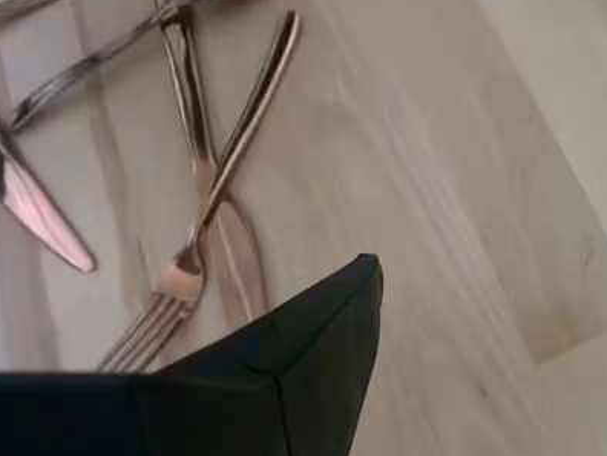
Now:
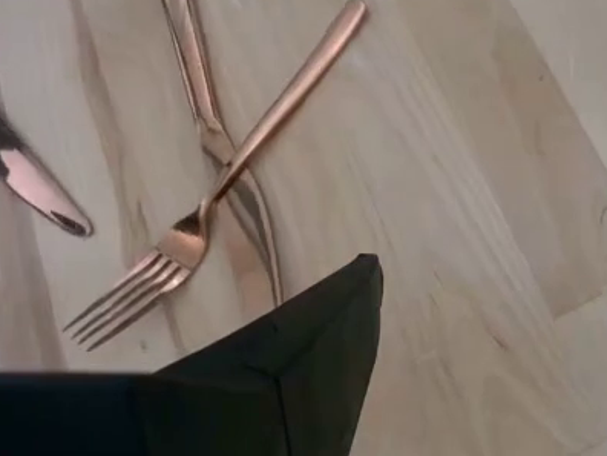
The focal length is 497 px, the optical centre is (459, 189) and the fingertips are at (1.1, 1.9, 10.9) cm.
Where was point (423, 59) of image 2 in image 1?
[414, 102]
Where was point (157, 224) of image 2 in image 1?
[156, 264]
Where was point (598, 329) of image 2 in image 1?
[580, 375]
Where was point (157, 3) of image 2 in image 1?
[159, 38]
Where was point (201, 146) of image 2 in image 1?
[196, 184]
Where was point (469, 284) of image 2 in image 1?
[451, 328]
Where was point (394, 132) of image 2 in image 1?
[383, 173]
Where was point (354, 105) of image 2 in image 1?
[346, 145]
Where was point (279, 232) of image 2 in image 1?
[269, 270]
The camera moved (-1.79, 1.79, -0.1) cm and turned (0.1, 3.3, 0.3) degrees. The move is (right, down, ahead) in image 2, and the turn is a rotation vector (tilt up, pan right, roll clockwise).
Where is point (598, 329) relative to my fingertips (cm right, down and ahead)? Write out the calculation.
Same point in image 1: (580, 375)
Lens distortion: small
With the camera's turn undone = (580, 375) rotated by (-0.1, -3.3, -0.3) degrees = (551, 373)
Parallax in x = 551 - 598 = -47 px
Pixels from centre = 551 - 459 = 92 px
Depth = (focal length · move right - pixels from centre · move ahead) / parallax = (497 · (-1.79) - 92 · (-0.1)) / (-47) = (-889.63 - (-9.2)) / (-47) = -880.43 / (-47) = 18.7 cm
Right of the camera = (x - centre x) · depth / focal length = (598 - 459) · 18.7 / 497 = 5.2 cm
Down from the camera = (y - centre y) · depth / focal length = (329 - 189) · 18.7 / 497 = 5.3 cm
Offset = (right, down, depth) - fingertips = (5.2, 5.3, 18.7) - (1.1, 1.9, 10.9) = (4.1, 3.4, 7.8) cm
Between the fingers? no
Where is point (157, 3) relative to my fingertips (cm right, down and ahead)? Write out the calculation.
Same point in image 1: (159, 38)
Lens distortion: small
With the camera's turn undone = (159, 38) rotated by (-0.1, -3.3, -0.3) degrees = (118, 35)
Parallax in x = 118 - 157 = -39 px
Pixels from centre = 118 - 459 = -341 px
Depth = (focal length · move right - pixels from centre · move ahead) / parallax = (497 · (-1.79) - (-341) · (-0.1)) / (-39) = (-889.63 - 34.1) / (-39) = -923.73 / (-39) = 23.7 cm
Right of the camera ≈ -14.6 cm
Down from the camera ≈ -8.9 cm
Offset = (right, down, depth) - fingertips = (-14.6, -8.9, 23.7) - (1.1, 1.9, 10.9) = (-15.7, -10.8, 12.8) cm
Between the fingers? no
